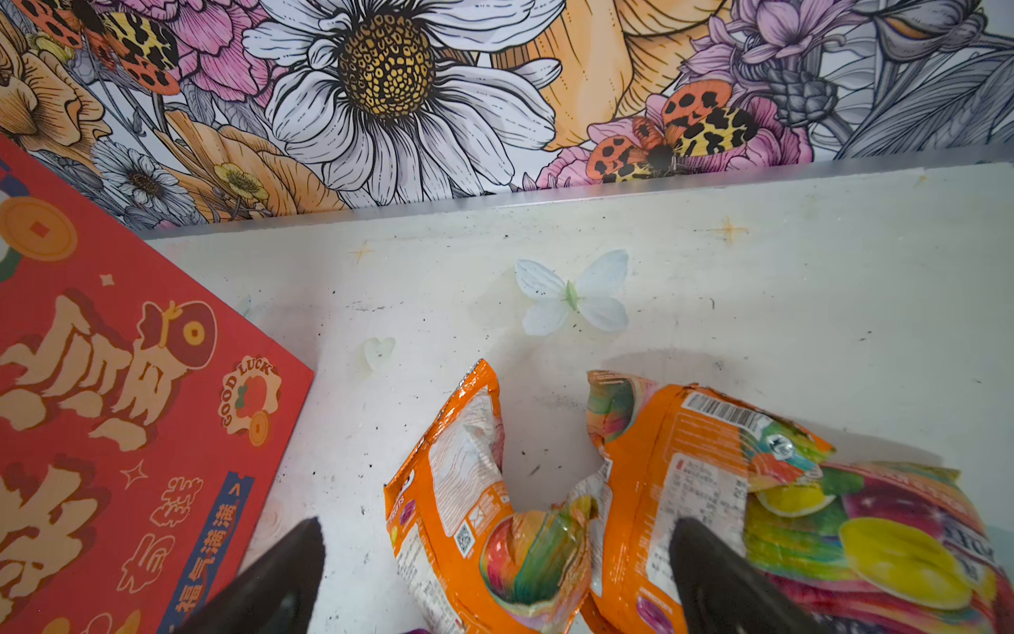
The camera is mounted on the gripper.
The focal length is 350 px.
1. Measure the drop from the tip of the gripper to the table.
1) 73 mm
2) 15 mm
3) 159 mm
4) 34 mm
3) 159 mm
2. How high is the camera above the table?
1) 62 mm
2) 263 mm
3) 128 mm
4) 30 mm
2) 263 mm
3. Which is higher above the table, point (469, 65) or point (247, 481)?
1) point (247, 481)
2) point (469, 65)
2) point (469, 65)
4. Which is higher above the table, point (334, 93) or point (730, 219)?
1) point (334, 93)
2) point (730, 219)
1) point (334, 93)
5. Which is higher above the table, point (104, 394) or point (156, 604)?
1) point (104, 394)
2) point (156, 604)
1) point (104, 394)
